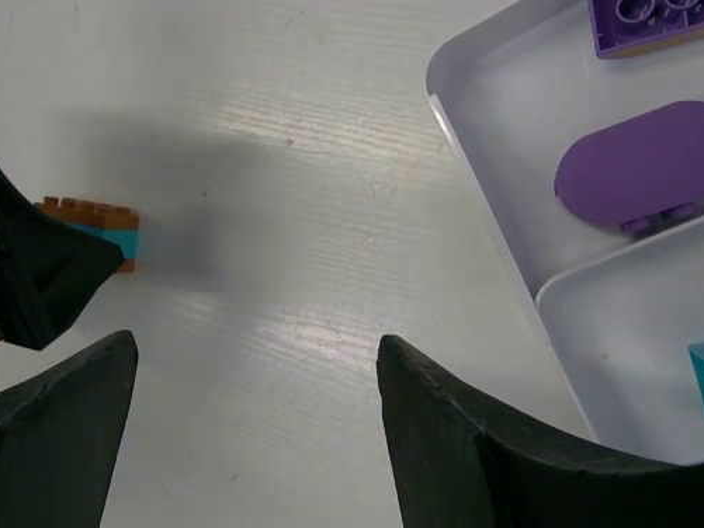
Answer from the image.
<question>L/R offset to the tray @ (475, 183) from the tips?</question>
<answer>Around 8.8 cm right.</answer>
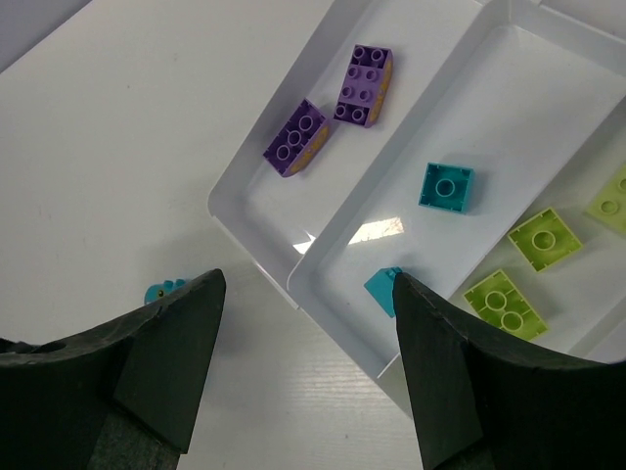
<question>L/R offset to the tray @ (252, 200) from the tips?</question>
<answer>Around 6.2 cm left.</answer>
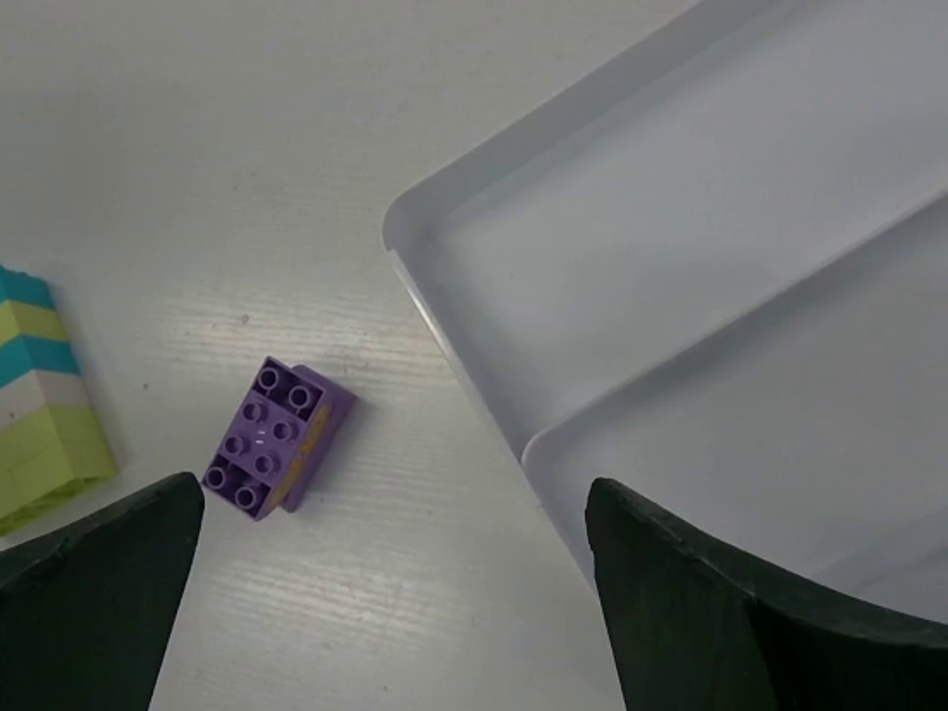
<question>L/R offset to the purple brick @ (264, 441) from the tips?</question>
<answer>Around 5.8 cm left.</answer>
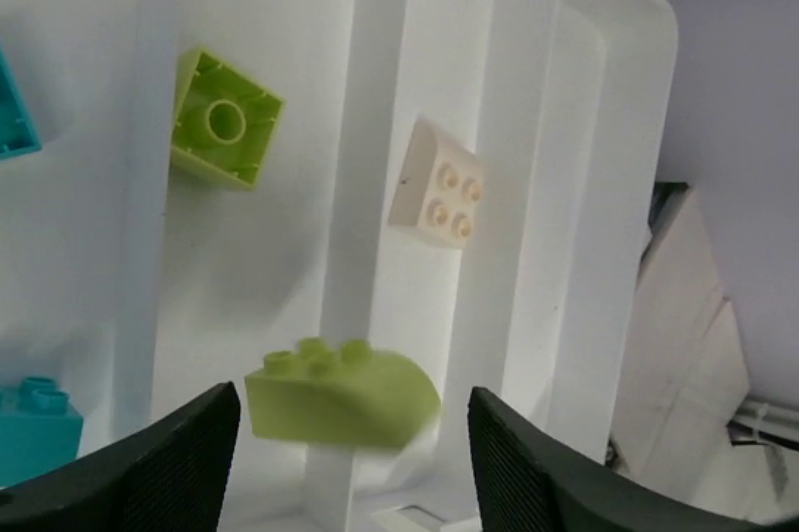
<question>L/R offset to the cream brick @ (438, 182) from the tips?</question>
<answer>Around 3.1 cm right.</answer>
